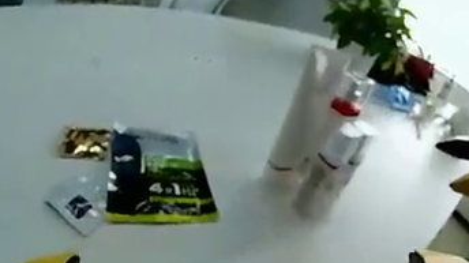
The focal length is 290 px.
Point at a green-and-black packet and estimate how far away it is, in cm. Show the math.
Pixel: (160, 179)
Edges: (107, 174), (206, 179)
Size in pixels = sqrt((206 - 107)^2 + (179 - 174)^2) = 99 px
Physical size ≈ 11.5 cm
Depth = focal length * physical size / size in pixels = 290 * 11.5 / 99 = 33.7 cm
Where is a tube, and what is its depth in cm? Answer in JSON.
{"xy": [300, 117], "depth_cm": 31.2}
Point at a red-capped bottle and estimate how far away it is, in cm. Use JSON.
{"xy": [334, 157], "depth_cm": 29.1}
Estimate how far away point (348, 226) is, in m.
0.340
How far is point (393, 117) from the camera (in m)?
0.772
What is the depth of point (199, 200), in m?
0.311
